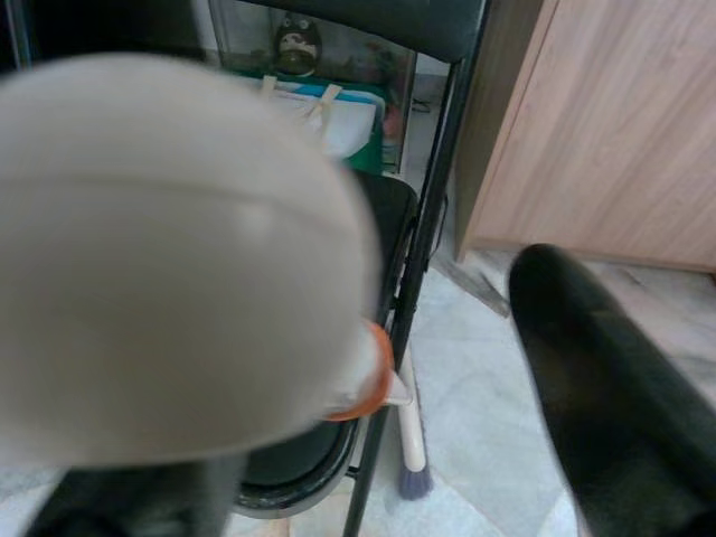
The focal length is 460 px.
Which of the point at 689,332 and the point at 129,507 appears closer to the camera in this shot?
the point at 129,507

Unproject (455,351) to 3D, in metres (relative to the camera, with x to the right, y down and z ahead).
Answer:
(0.173, 0.153, 0.842)

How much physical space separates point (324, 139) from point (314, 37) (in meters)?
0.355

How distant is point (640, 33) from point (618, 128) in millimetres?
144

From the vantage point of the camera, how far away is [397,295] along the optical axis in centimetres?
45.3

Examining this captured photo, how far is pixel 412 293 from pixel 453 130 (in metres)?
0.160

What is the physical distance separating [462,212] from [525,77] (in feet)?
1.092

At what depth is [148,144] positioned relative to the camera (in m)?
0.081

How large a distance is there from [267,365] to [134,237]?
25 millimetres

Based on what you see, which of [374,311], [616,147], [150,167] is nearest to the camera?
[150,167]

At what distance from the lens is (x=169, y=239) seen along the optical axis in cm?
6.3

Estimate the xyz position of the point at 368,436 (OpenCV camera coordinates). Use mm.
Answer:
(7, 196, 531)

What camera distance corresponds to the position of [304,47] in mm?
1009

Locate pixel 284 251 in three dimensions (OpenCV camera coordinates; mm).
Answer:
(-13, -3, 76)

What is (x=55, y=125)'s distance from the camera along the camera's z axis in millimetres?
81

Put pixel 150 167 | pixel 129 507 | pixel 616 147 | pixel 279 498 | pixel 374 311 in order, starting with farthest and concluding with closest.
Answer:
pixel 616 147 > pixel 374 311 > pixel 279 498 > pixel 150 167 > pixel 129 507

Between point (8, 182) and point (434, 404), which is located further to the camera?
point (434, 404)

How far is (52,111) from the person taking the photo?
0.083 m

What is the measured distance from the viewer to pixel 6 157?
76 millimetres

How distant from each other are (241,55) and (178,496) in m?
1.026

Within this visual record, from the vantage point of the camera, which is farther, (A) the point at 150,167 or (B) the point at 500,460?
(B) the point at 500,460

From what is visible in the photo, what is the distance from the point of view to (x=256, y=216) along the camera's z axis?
74mm

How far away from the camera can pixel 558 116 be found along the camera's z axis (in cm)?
66.6
